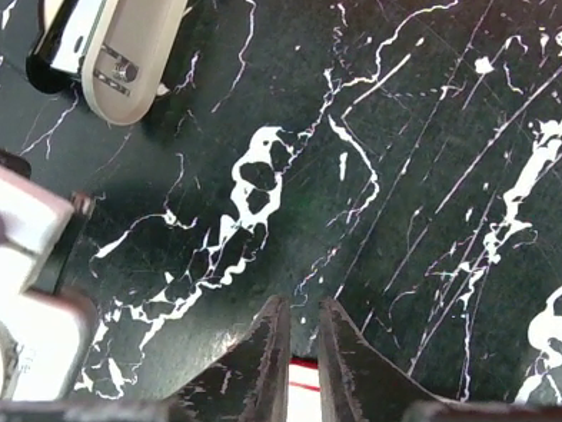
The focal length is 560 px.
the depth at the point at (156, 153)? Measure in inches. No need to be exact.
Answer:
About 10 in.
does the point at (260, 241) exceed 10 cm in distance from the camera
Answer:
Yes.
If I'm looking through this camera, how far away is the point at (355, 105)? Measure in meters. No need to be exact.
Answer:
The point at (355, 105) sits about 0.22 m away.
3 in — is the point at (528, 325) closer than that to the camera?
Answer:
No.
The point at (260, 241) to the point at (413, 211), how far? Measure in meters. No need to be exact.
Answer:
Close to 0.06 m.
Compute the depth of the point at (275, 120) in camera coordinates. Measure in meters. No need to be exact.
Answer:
Roughly 0.24 m.
